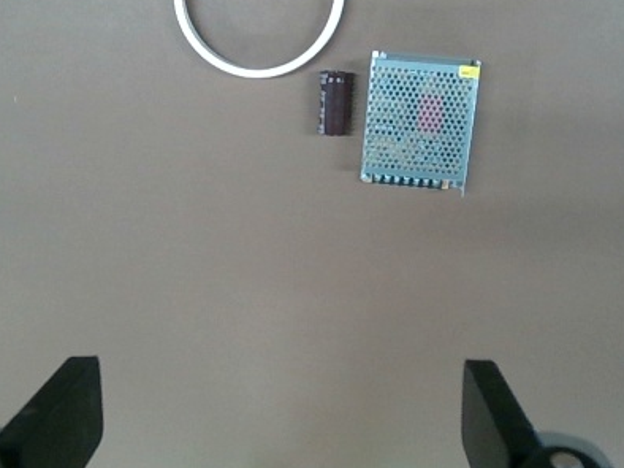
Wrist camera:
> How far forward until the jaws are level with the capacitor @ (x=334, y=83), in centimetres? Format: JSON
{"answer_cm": 43.2}
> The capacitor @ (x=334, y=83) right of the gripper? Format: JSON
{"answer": true}
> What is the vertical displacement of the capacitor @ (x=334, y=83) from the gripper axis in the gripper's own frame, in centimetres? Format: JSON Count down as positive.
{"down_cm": -9.8}
